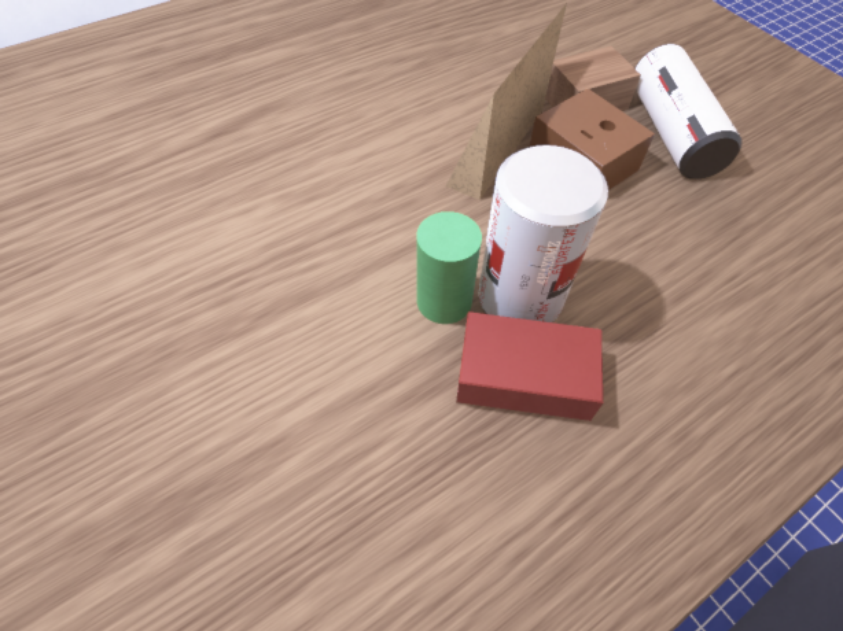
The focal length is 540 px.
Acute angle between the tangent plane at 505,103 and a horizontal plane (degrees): 90
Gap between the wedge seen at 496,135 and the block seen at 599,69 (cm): 1.2
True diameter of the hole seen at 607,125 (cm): 1.4
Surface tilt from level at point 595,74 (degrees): 0
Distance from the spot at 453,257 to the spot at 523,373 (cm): 8.8
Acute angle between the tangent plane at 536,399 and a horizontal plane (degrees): 89
